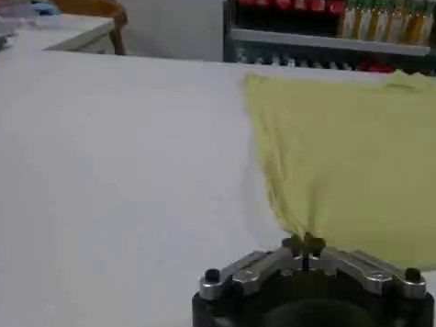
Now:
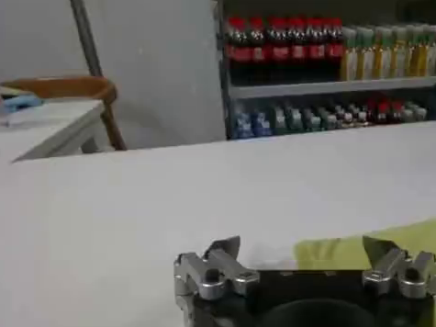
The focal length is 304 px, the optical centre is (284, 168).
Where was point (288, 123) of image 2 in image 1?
hidden
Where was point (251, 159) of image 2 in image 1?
[224, 75]
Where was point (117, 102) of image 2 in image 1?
[127, 28]
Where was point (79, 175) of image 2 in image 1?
[93, 66]
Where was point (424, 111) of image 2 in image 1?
hidden
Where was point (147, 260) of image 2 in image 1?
[136, 114]
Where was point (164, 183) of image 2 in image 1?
[155, 79]
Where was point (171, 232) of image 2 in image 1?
[154, 104]
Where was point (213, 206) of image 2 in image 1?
[186, 96]
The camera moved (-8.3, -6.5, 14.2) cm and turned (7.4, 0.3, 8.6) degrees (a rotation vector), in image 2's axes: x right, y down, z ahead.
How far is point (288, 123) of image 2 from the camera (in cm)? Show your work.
Match in image 1: hidden, so can't triangulate
Depth ≈ 125.7 cm
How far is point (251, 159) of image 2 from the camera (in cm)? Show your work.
Match in image 1: (224, 75)
Lens distortion: small
With the camera's turn undone = (224, 75) rotated by (-7.4, -0.3, -8.6) degrees = (214, 126)
Parallax in x = 214 - 251 = -37 px
Pixels from centre = 214 - 284 = -70 px
Depth = (focal length × move right - pixels from centre × move ahead) / parallax = (304 × (-8.3) - (-70) × 14.2) / (-37) = (-2523.2 - (-994)) / (-37) = -1529.2 / (-37) = 41.3 cm
